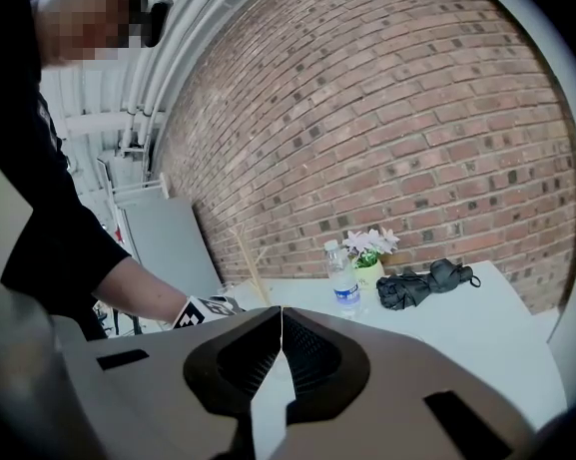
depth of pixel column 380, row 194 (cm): 46.0
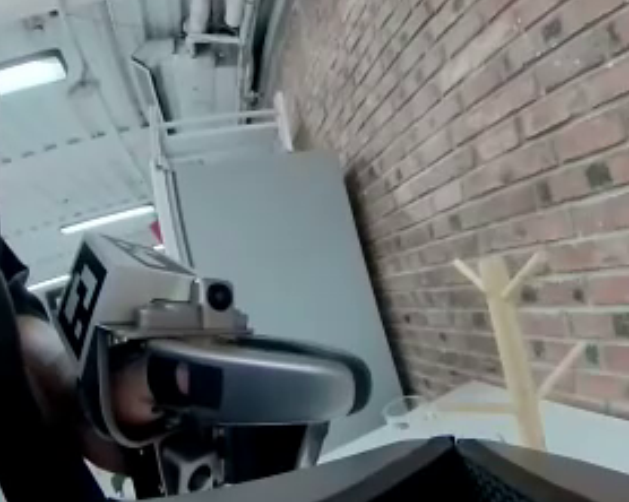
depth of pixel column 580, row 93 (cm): 36.4
